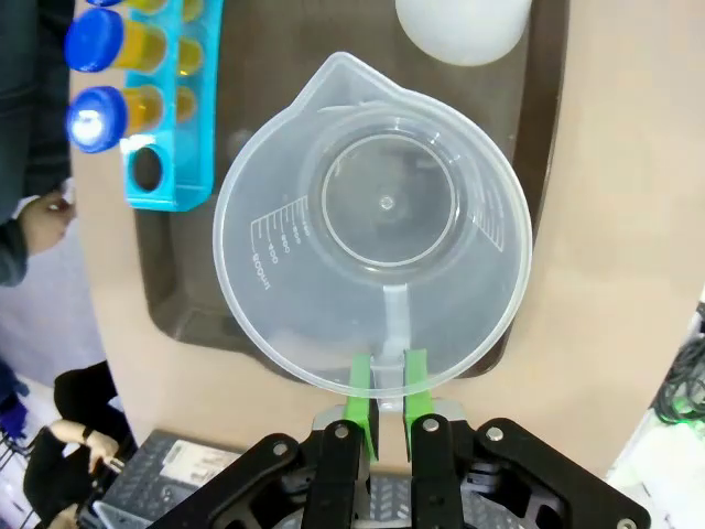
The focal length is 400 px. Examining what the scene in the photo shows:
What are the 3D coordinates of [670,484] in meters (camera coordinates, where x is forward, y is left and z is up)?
(0.449, -0.532, -0.360)

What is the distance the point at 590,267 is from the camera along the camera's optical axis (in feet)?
0.931

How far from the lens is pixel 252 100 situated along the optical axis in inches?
9.97

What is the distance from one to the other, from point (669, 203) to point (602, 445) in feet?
0.919

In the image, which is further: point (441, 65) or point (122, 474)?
point (122, 474)

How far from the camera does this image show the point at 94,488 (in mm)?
948

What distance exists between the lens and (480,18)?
15.8 cm

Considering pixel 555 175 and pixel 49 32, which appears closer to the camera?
pixel 555 175

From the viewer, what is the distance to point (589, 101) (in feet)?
0.766

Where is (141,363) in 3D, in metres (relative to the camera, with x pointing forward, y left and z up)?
(0.368, 0.222, -0.096)

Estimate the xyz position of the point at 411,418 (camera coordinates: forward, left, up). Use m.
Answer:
(0.113, -0.017, -0.044)

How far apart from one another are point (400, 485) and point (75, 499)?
1328mm

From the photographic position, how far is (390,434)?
1.222ft

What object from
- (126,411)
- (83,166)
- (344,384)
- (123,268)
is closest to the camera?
(344,384)

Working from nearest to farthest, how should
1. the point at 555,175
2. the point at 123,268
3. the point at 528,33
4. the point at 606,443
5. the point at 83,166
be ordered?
1. the point at 528,33
2. the point at 555,175
3. the point at 83,166
4. the point at 123,268
5. the point at 606,443

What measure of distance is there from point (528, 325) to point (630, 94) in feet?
0.671

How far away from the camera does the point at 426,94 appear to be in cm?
24.2

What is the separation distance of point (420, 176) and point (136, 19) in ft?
0.630

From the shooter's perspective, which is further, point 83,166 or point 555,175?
point 83,166

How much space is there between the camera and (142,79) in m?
0.197

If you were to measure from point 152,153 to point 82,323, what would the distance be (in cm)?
178.1

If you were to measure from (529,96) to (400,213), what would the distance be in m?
0.121

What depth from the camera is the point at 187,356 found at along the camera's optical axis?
356mm
